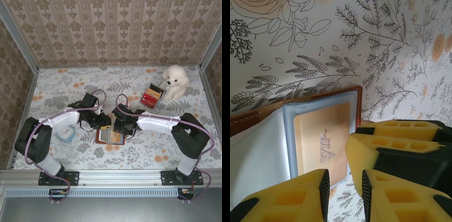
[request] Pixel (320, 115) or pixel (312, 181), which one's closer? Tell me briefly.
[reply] Looks like pixel (312, 181).
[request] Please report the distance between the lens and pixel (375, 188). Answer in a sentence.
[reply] Pixel (375, 188) sits about 7.0 centimeters away.
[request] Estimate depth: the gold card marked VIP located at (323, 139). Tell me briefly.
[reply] 15.4 centimeters, roughly.
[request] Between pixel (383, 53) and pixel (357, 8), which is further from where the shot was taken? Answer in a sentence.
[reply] Pixel (383, 53) is farther.
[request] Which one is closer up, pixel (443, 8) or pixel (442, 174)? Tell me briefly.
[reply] Going with pixel (442, 174).
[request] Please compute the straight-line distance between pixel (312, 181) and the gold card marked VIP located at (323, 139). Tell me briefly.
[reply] Somewhere around 7.9 centimeters.
